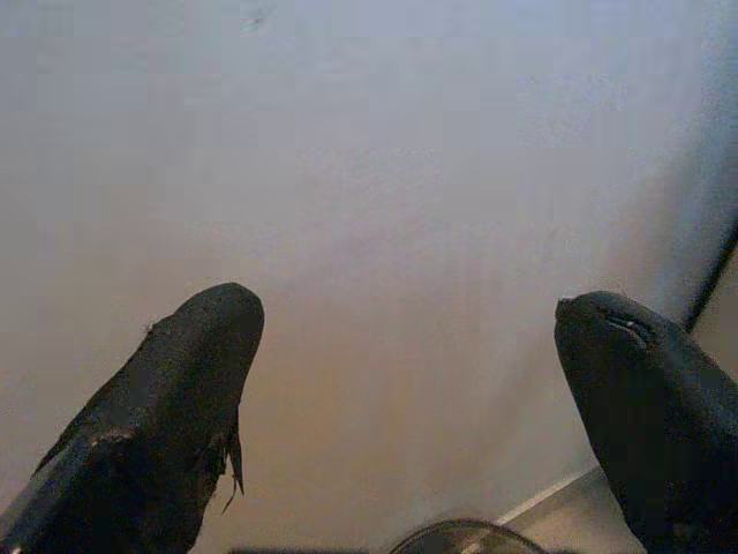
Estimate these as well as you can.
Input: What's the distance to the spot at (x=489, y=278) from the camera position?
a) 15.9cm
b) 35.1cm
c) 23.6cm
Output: b) 35.1cm
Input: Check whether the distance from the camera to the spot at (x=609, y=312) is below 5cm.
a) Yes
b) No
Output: b) No
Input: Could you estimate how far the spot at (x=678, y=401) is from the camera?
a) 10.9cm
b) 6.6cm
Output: b) 6.6cm
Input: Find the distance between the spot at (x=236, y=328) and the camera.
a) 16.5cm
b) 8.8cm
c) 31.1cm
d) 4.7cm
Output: b) 8.8cm
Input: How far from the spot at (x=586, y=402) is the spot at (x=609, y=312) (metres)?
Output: 0.018m
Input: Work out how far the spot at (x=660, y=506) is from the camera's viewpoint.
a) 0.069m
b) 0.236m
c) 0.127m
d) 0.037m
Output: a) 0.069m
